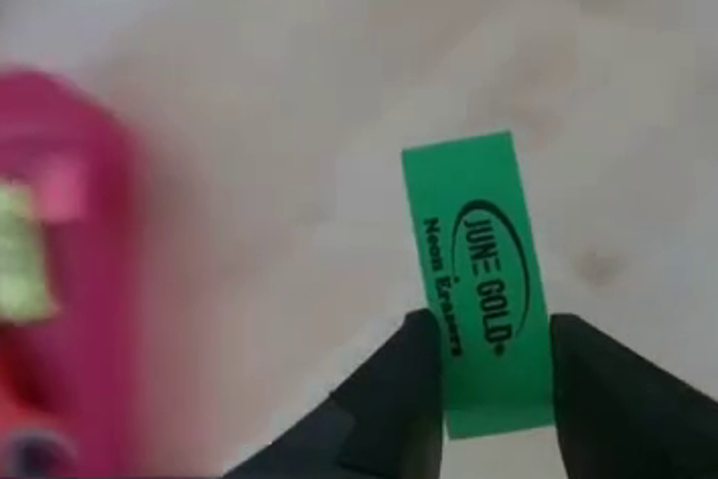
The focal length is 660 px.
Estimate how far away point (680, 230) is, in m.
0.204
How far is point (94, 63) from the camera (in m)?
0.241
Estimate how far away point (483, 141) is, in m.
0.106
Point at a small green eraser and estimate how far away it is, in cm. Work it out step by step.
Position in the image: (481, 275)
Endpoints: (458, 140), (507, 431)
Span in pixels = sqrt((507 - 458)**2 + (431 - 140)**2) = 295 px
True span ~ 4.6 cm
Depth = focal length * true span / span in pixels = 660 * 4.6 / 295 = 10.3 cm
